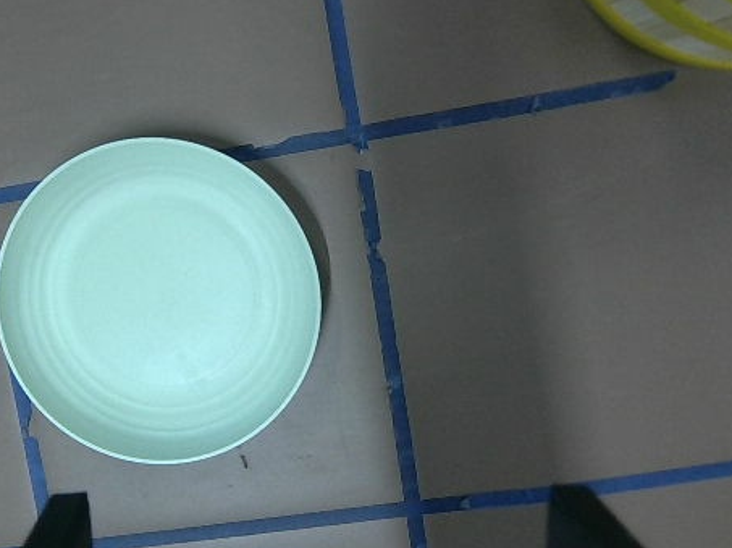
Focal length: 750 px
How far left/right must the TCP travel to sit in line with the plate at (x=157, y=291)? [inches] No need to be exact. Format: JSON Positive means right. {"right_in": -3}
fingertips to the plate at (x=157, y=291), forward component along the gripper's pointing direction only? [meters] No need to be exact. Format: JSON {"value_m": 0.31}
